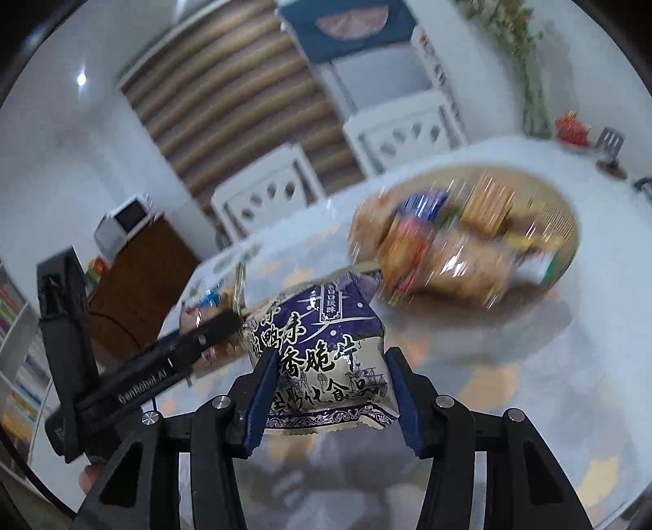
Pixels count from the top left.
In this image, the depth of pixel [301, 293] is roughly 0.13 m.
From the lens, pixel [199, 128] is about 1.34 m away.
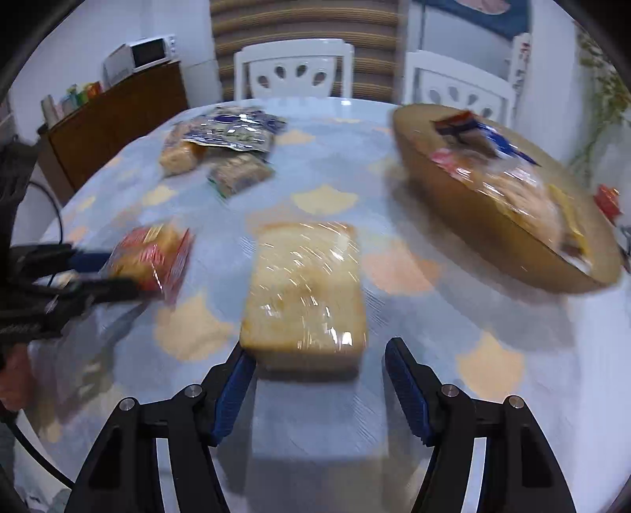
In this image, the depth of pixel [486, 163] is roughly 0.14 m.
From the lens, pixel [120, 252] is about 0.14 m away.
